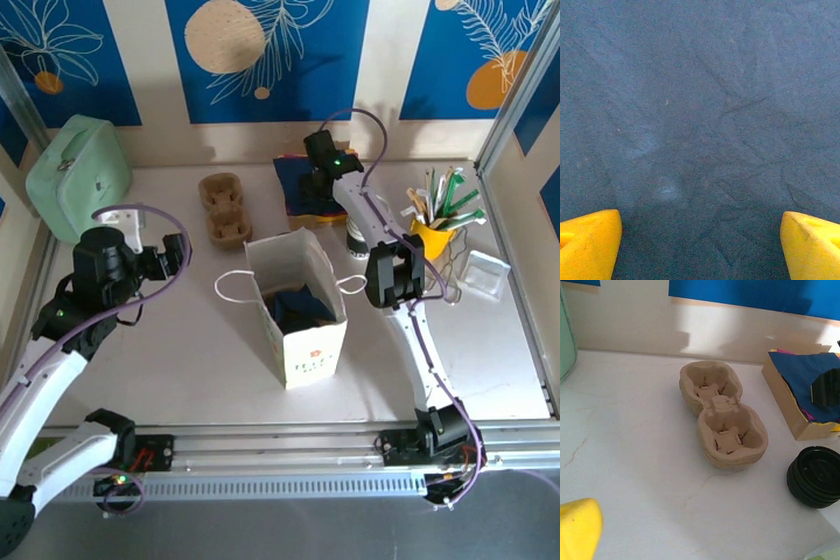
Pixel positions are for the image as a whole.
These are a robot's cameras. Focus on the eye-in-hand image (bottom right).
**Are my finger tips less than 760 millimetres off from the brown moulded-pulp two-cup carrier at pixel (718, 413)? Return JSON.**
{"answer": true}

